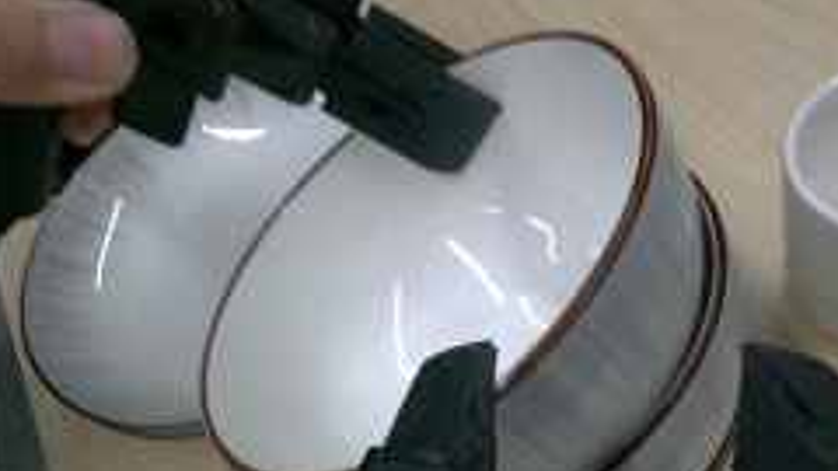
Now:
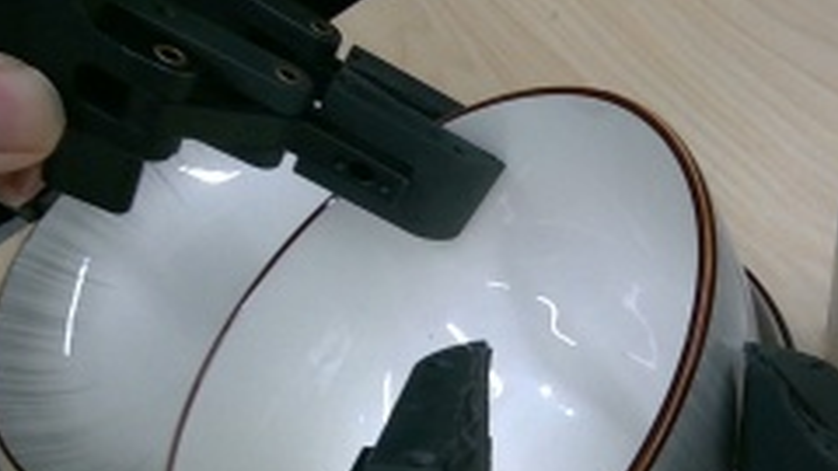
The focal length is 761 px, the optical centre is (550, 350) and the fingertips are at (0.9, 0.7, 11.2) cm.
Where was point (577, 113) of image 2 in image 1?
[565, 59]
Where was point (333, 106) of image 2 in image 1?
[356, 52]
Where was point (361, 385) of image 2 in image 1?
[374, 299]
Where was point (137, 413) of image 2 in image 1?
[160, 347]
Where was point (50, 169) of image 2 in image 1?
[119, 104]
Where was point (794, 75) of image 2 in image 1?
[762, 42]
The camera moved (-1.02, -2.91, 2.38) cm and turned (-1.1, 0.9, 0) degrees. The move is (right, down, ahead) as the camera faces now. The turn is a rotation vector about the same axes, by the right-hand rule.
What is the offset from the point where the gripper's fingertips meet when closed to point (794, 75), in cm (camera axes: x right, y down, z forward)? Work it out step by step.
Same point in image 1: (762, 42)
Lens distortion: small
Without the rotation = (762, 42) rotated by (1.1, -0.9, 0) degrees = (751, 26)
Disparity in y = 26 - 75 = -49 px
Pixels from centre = 26 - 350 = -324 px
Depth = (focal length * move down - pixels from centre * move ahead) / disparity = (761 * (-2.91) - (-324) * 2.38) / (-49) = (-2214.51 - (-771.12)) / (-49) = -1443.39 / (-49) = 29.5 cm
Right of the camera = (x - centre x) * depth / focal length = (794 - 550) * 29.5 / 761 = 9.5 cm
Down from the camera = (y - centre y) * depth / focal length = (75 - 350) * 29.5 / 761 = -10.7 cm
From the fingertips = (right, down, depth) - fingertips = (9.5, -10.7, 29.5) - (0.9, 0.7, 11.2) = (8.6, -11.4, 18.3) cm
Would the fingertips close on that exact spot? no
